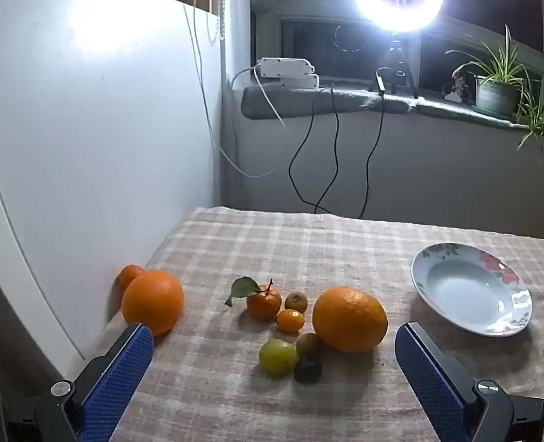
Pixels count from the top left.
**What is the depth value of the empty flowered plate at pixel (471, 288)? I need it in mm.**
Roughly 333 mm

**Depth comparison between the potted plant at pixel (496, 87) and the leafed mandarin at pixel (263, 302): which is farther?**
The potted plant

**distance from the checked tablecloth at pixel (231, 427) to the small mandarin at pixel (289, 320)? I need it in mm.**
Roughly 125 mm

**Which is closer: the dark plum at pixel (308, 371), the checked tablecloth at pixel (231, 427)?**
The checked tablecloth

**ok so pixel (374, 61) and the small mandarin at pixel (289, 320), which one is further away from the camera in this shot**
Pixel (374, 61)

